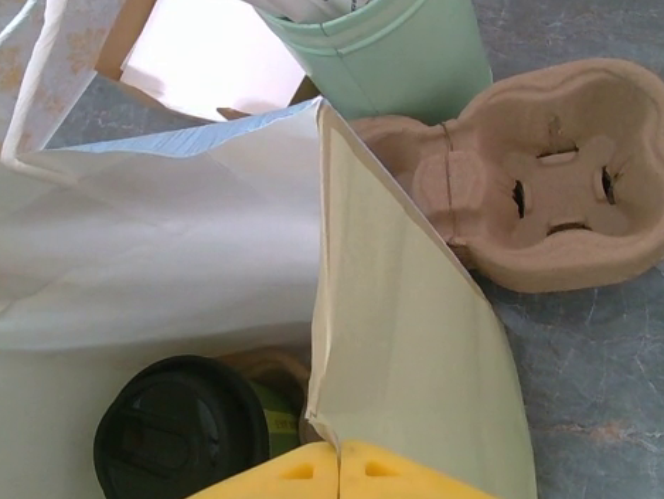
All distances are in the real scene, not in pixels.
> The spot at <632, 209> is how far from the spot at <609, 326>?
0.075 m.
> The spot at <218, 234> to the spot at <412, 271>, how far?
0.069 m.
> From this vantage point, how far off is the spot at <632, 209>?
0.271 m.
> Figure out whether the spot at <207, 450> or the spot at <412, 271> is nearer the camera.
The spot at <412, 271>.
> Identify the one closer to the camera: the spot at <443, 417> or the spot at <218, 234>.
The spot at <443, 417>.
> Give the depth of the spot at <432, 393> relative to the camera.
0.142 m.
